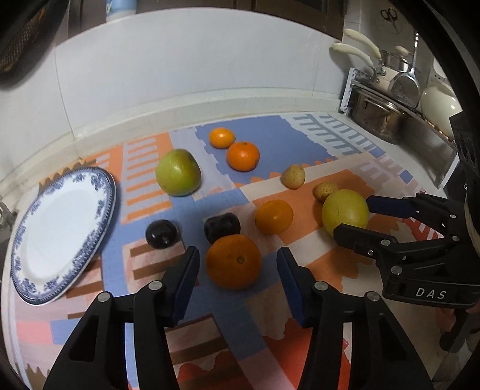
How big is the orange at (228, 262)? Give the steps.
Physical size ≈ 3.8 cm
Edge pixels: (205, 262), (261, 262)
Apparent size = 261 − 205 = 56 px
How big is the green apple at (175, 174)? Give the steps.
Physical size ≈ 4.4 cm
Edge pixels: (159, 185), (196, 162)
Apparent size = √((196 − 159)² + (185 − 162)²) = 44 px
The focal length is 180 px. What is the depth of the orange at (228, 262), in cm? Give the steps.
Depth = focal length × physical size / apparent size = 180 × 3.8 / 56 = 12.2 cm
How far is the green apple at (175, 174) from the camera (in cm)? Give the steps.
Depth = focal length × physical size / apparent size = 180 × 4.4 / 44 = 18.0 cm
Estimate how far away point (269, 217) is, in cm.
15.4
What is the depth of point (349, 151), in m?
0.295
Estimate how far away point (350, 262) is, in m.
0.146
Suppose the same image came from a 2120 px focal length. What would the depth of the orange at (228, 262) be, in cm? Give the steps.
Depth = focal length × physical size / apparent size = 2120 × 3.8 / 56 = 143.9 cm
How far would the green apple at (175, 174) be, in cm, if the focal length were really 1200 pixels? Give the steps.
Depth = focal length × physical size / apparent size = 1200 × 4.4 / 44 = 120.0 cm
